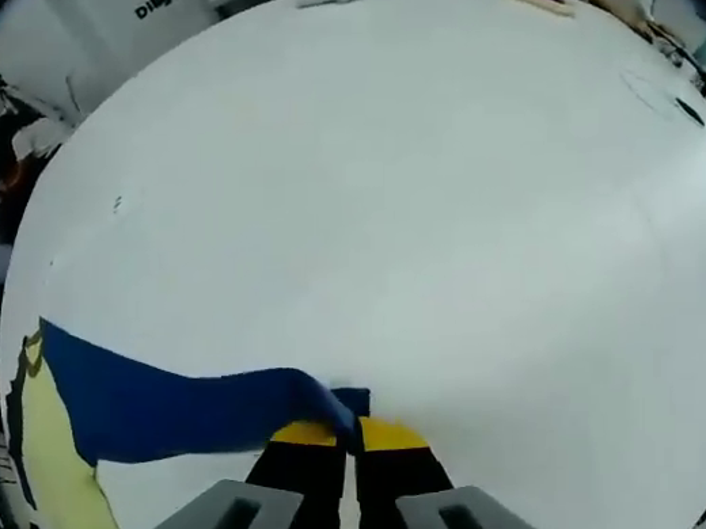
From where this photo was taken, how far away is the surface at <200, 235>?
0.197 m
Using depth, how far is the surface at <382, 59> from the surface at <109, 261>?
0.354 m
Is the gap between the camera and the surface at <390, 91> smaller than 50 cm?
yes
